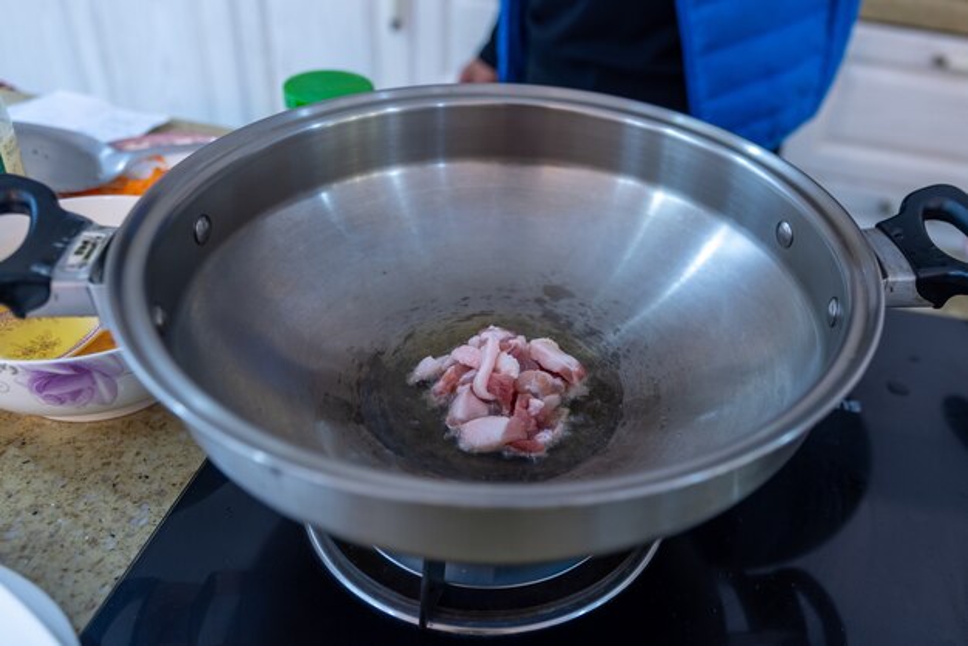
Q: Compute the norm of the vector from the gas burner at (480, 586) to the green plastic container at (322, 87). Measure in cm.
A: 48.1 centimeters or so.
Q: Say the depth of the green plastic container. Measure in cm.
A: Close to 105.1 centimeters.
